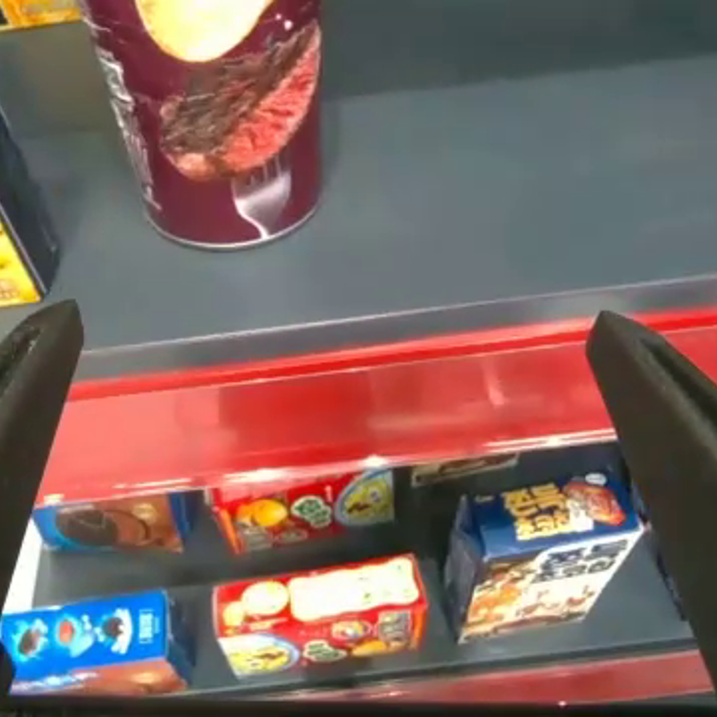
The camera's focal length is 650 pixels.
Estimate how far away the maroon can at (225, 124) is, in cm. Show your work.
Physical span ≈ 5.9 cm
Endpoints: (120, 124), (317, 124)
Apparent span = 317 - 120 = 197 px
Distance = focal length * physical span / apparent span = 650 * 5.9 / 197 = 19.5 cm
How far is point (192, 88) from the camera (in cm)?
17.6
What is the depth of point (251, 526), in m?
0.51
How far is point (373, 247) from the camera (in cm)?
21.2
